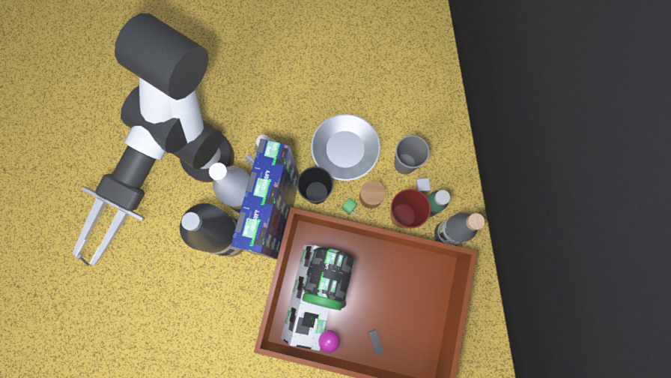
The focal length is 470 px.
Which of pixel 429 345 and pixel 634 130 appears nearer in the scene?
pixel 634 130

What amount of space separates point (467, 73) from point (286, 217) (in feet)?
2.88

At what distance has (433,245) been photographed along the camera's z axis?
0.97m

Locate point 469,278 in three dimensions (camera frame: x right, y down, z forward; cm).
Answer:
(27.6, 18.4, 95.7)

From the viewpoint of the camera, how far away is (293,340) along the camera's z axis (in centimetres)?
95.9

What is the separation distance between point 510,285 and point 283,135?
805mm

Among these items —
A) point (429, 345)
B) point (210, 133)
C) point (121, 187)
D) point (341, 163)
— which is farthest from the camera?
point (341, 163)

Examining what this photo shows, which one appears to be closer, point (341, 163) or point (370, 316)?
point (370, 316)

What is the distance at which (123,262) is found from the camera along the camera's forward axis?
1.08m

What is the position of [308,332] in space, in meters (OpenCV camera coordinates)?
(-0.057, 0.299, 0.973)

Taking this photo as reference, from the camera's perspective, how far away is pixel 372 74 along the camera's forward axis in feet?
3.84

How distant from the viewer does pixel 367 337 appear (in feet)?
3.43

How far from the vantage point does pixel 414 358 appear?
1.04 meters

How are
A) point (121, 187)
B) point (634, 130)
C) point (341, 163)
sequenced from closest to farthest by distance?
point (634, 130), point (121, 187), point (341, 163)

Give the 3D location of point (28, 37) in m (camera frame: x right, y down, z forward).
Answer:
(-0.782, -0.384, 1.186)

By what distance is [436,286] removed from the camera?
1068mm

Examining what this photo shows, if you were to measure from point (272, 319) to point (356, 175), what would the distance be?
38.1 cm

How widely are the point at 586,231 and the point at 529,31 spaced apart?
18.78 inches

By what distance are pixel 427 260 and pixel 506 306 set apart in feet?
1.67

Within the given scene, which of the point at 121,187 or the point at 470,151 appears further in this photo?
the point at 470,151

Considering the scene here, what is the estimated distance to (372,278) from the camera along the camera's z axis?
1.07 meters

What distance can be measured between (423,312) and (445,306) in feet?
0.17

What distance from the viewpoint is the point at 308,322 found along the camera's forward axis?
975 millimetres
